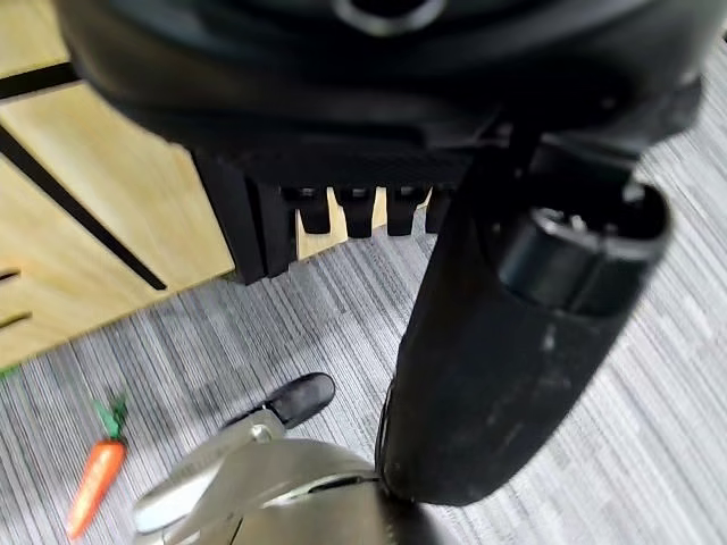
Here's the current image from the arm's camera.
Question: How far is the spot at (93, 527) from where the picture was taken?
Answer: approx. 53.6 cm

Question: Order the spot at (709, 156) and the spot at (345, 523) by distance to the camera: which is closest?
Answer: the spot at (345, 523)

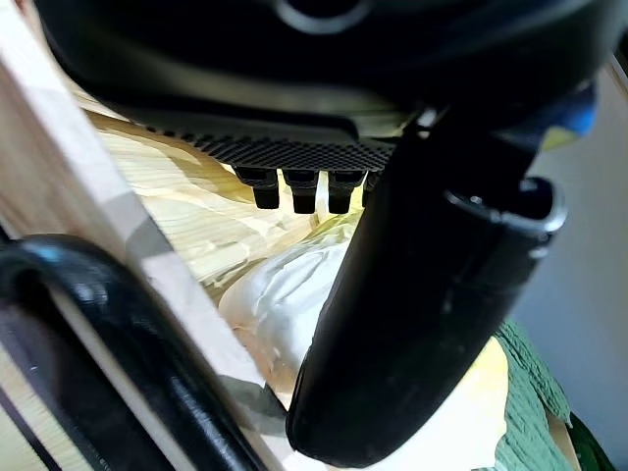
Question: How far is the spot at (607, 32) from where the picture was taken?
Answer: approx. 4.0 cm

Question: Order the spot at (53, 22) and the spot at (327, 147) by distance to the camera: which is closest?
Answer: the spot at (53, 22)

